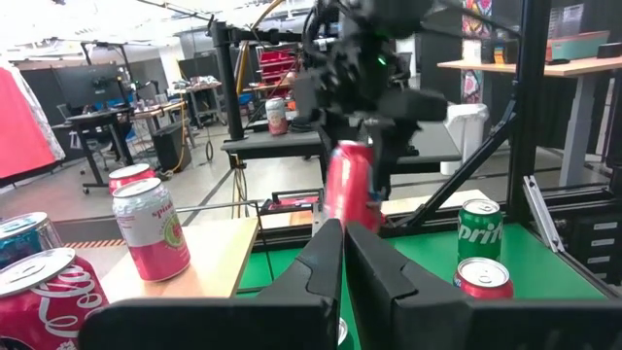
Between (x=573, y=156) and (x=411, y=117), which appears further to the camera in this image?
(x=573, y=156)

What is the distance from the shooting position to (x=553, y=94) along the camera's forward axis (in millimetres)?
2692

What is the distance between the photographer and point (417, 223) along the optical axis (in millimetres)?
673

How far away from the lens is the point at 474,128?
281.9cm

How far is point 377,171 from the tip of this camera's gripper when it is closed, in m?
0.23

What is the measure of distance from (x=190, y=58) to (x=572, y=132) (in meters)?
5.01

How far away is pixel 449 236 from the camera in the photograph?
0.65m

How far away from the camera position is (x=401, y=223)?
0.68m

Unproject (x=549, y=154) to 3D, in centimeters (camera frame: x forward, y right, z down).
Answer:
(292.1, 221.1, -22.3)

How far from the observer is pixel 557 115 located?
272.4 centimetres

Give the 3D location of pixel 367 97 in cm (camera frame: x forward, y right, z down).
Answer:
(31.6, 5.4, -8.0)

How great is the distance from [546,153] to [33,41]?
244.69 inches

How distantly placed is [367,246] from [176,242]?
14.55 inches

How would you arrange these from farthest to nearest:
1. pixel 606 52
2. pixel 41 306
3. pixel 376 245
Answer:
pixel 606 52 → pixel 41 306 → pixel 376 245

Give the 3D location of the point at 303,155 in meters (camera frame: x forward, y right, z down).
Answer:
(1.030, -0.033, -0.074)

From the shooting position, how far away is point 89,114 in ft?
11.44

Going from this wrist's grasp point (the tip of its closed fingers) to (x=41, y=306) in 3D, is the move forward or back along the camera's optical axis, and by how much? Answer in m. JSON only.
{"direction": "forward", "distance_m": 0.100}

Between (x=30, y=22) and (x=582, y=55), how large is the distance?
5.89 metres

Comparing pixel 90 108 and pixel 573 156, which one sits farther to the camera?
pixel 90 108

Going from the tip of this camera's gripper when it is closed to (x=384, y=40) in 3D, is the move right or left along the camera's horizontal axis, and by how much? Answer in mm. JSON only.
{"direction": "right", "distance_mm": 63}

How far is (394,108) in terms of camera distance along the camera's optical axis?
0.28m

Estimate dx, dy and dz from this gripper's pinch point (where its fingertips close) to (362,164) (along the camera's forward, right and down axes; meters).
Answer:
(0.216, 0.041, -0.033)

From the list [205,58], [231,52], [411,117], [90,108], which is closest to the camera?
[411,117]

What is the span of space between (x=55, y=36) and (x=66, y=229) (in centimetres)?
295.0

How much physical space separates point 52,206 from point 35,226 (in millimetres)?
4201

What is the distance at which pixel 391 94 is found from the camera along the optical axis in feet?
0.94

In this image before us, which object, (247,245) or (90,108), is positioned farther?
(90,108)
